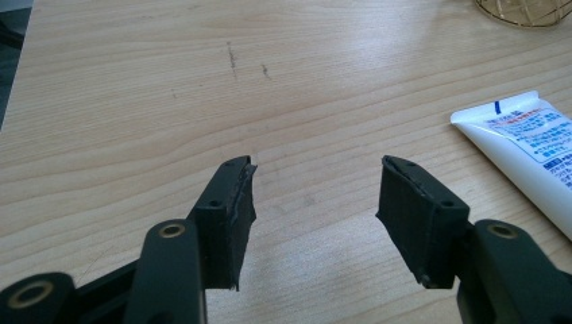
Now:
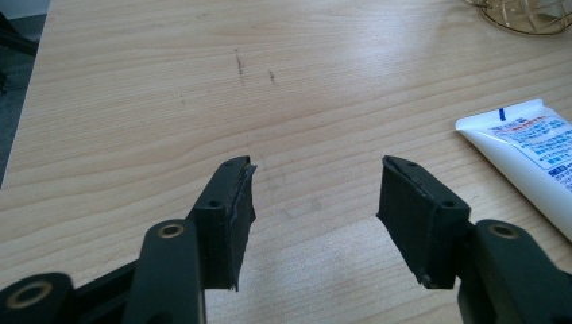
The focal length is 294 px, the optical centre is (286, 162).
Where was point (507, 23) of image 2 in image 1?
[502, 15]
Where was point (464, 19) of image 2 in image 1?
[459, 11]
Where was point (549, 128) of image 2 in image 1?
[544, 121]
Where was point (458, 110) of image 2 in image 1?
[453, 103]
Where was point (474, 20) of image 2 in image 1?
[469, 12]
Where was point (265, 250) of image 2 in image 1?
[258, 246]
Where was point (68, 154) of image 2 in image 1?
[55, 150]
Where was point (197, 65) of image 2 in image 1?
[188, 58]
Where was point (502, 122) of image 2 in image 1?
[497, 115]
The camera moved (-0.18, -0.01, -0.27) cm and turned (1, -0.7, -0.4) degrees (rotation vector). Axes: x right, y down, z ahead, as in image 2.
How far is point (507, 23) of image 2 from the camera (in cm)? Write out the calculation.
Same point in image 1: (502, 15)
Lens distortion: small
Without the rotation = (502, 15) rotated by (-1, 0.7, 0.4) degrees = (507, 22)
Parallax in y = 22 - 23 = -1 px, too small to triangulate
Depth by eye ≈ 23.1 cm
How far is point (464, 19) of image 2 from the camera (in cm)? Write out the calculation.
Same point in image 1: (459, 11)
Lens distortion: small
Without the rotation = (459, 11) rotated by (-1, 0.7, 0.4) degrees = (463, 18)
Parallax in x = 463 - 464 = -1 px, too small to triangulate
Depth by eye ≈ 24.2 cm
